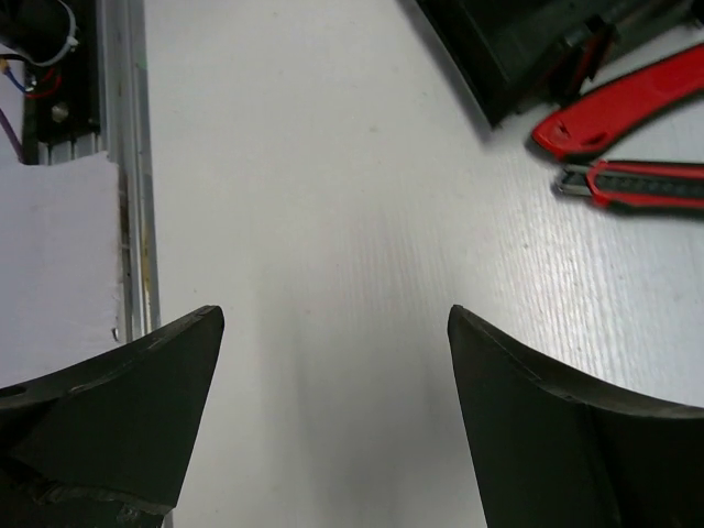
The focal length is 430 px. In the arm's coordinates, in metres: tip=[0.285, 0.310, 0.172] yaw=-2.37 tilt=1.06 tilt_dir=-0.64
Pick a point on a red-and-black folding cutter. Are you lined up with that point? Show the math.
Red-and-black folding cutter: at (580, 131)
Spot straight below the gripper: (405, 328)
Gap right in the image ≈ 0.113 m
Gap up in the image ≈ 0.119 m
Image right, in the arm's axes = (cos(yaw), sin(yaw)) = (cos(-2.37), sin(-2.37)) = (-0.717, -0.697)
Image up, in the arm's axes = (-sin(yaw), cos(yaw)) = (0.697, -0.717)
Move = gap right * image right + gap up * image up = 0.113 * (-0.717, -0.697) + 0.119 * (0.697, -0.717) = (0.002, -0.164) m
Goal = tip + move = (0.285, 0.310) + (0.002, -0.164) = (0.287, 0.146) m
Distance to move = sqrt(0.002^2 + (-0.164)^2) = 0.164 m
Lined up (within 0.02 m)? 0.164 >= 0.02, so no
